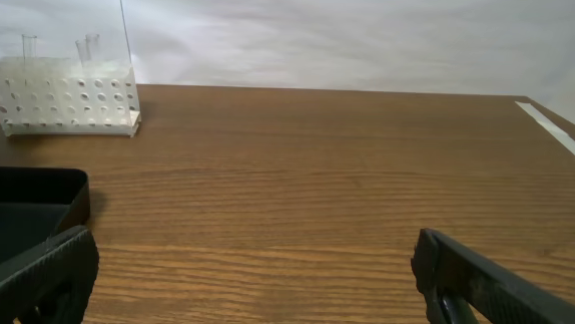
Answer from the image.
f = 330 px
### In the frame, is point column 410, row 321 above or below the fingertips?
Point column 410, row 321 appears below the fingertips in the frame.

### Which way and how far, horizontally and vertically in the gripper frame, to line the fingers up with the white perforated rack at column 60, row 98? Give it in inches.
Shift 10.3 inches to the left and 3.0 inches down.

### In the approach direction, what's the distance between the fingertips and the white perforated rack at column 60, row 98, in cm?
Something like 33.2 centimeters.

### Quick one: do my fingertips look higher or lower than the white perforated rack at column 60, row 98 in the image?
The fingertips are lower in the image.

